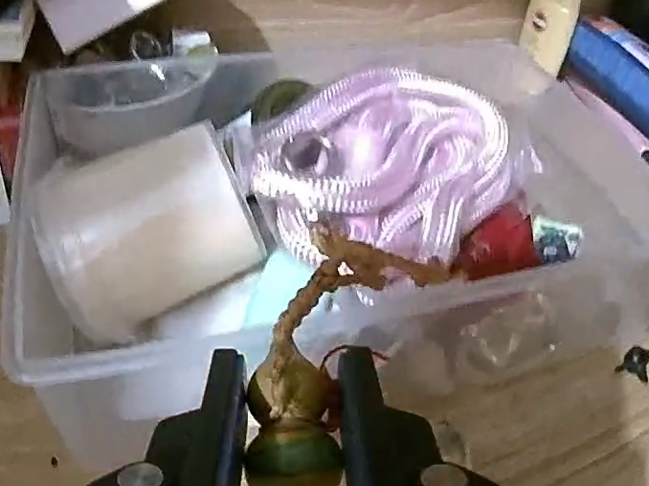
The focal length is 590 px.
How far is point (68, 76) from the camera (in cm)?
24.5
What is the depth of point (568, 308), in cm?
19.9
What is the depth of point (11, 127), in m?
0.25
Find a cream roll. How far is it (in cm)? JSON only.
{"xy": [144, 231], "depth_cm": 17.7}
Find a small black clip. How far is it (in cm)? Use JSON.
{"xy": [634, 363], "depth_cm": 23.5}
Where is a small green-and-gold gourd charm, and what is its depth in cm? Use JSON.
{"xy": [294, 442], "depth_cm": 10.8}
